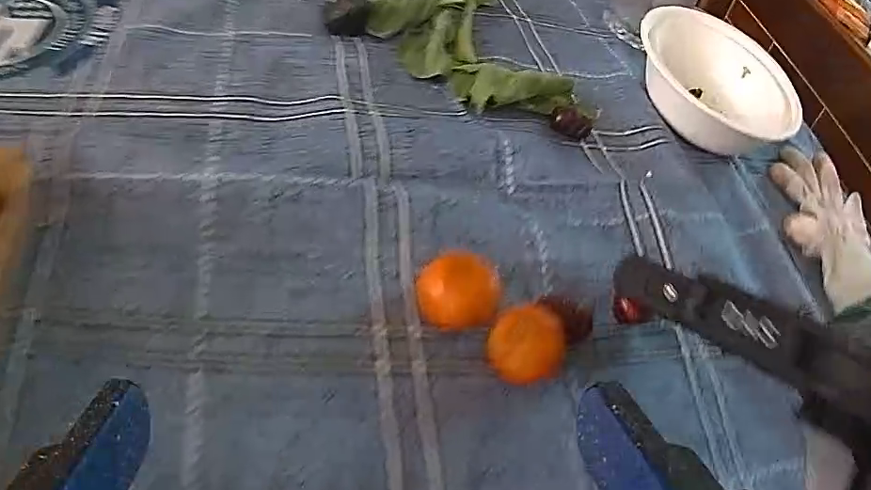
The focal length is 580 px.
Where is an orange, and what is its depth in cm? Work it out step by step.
Pixel: (458, 289)
Opposite edges: (416, 290), (499, 290)
Size in pixels = 499 − 416 = 83 px
Real size ≈ 3.4 cm
Distance = focal length × real size ÷ size in pixels = 580 × 3.4 ÷ 83 = 23.8 cm
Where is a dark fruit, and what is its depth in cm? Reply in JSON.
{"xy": [573, 314], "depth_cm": 23.6}
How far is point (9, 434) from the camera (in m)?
0.17
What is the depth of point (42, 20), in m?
0.33
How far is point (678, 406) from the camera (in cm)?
23.0
